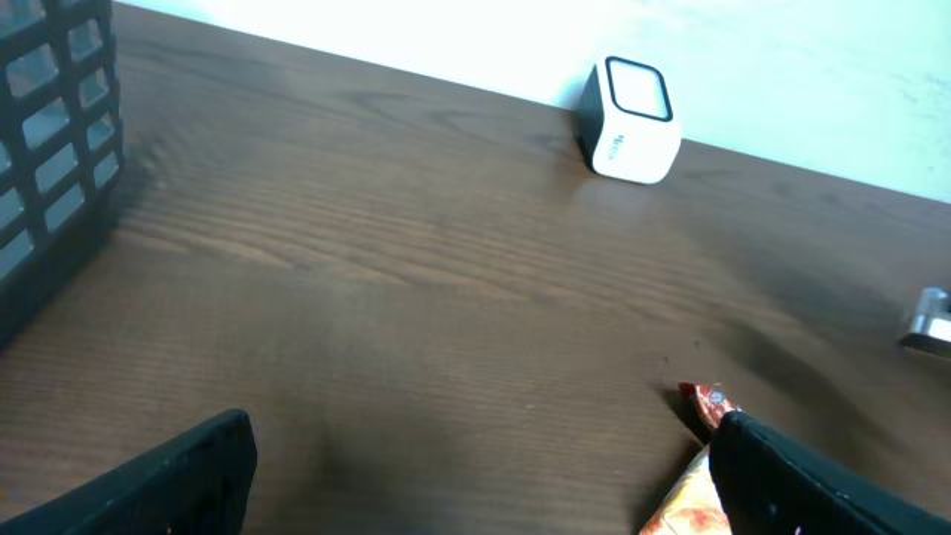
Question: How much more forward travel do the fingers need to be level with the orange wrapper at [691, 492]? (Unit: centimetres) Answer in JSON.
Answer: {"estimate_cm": 9.5}

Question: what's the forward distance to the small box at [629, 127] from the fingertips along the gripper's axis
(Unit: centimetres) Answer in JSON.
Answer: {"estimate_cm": 41.6}

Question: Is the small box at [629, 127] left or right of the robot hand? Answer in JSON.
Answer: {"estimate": "right"}

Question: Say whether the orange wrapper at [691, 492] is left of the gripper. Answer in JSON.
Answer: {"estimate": false}

